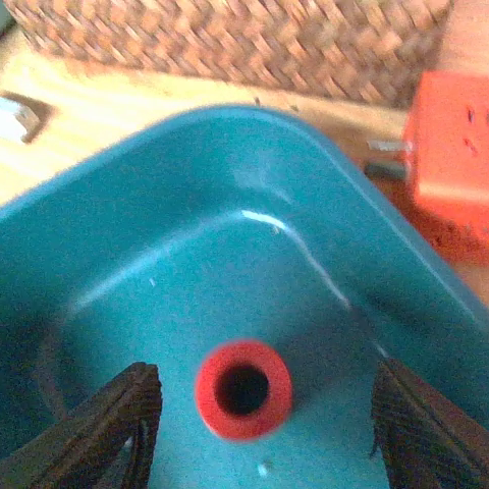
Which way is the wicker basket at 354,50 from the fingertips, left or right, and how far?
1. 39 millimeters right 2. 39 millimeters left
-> 1
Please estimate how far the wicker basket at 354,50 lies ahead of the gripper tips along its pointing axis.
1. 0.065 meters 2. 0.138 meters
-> 2
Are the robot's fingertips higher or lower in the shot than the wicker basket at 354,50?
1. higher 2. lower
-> 2
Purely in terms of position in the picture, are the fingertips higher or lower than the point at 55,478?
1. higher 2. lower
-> 1
